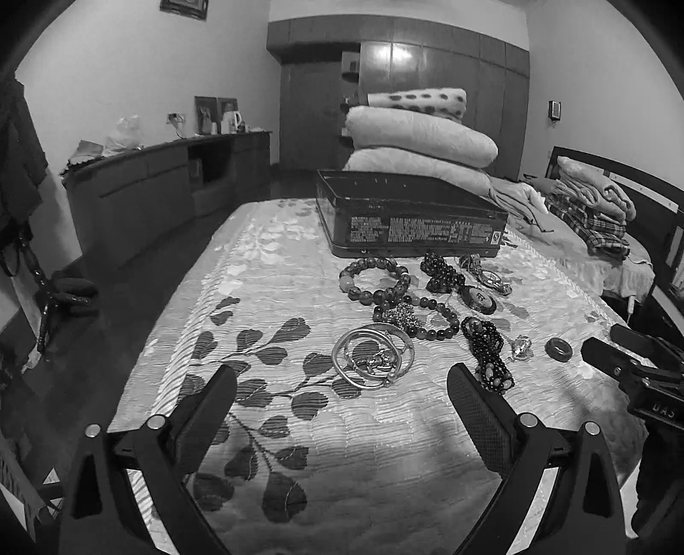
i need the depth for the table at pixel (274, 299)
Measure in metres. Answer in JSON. {"result_m": 0.223}
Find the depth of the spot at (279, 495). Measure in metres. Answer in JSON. {"result_m": 0.093}
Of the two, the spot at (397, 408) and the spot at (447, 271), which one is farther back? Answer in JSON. {"result": "spot at (447, 271)"}
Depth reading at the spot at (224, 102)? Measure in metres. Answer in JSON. {"result_m": 2.088}
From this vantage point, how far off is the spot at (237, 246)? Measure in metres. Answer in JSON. {"result_m": 0.306}
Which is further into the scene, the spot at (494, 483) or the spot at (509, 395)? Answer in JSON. {"result": "spot at (509, 395)"}
